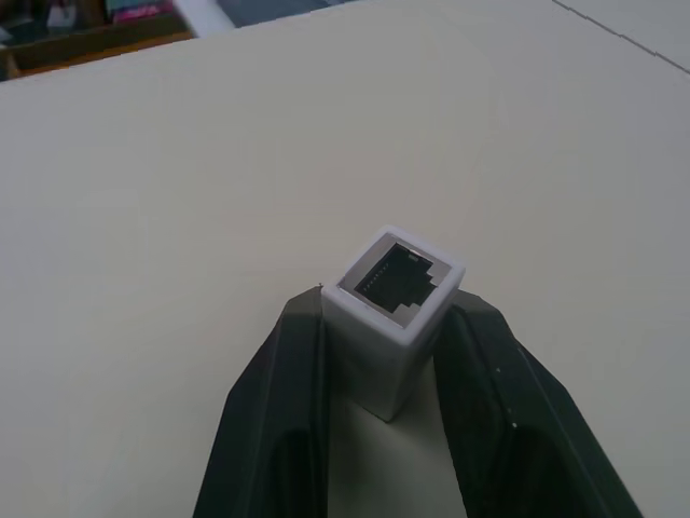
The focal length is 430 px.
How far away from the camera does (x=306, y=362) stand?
68 mm

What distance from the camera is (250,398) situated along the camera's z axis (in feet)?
0.211

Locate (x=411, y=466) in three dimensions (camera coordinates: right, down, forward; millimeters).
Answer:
(14, 42, 86)

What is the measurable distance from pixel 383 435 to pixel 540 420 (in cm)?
3.8

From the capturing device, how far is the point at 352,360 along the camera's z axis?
0.277ft

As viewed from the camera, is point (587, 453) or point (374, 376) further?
point (374, 376)

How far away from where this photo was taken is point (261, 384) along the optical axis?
66 mm

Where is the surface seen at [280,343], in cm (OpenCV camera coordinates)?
(-1.1, 1.4, 7.2)

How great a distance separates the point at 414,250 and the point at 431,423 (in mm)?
38

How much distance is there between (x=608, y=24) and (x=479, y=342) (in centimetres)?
23.9

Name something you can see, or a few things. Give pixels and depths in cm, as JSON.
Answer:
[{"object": "coupler", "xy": [397, 315], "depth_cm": 7.4}]

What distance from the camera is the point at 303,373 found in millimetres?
66

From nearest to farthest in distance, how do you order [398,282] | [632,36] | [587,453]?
[587,453] < [398,282] < [632,36]

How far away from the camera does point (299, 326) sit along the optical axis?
0.250ft

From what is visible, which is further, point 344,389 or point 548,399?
point 344,389

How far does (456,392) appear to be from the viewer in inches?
3.04

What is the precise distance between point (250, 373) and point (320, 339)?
1.4 centimetres

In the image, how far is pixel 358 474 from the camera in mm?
85
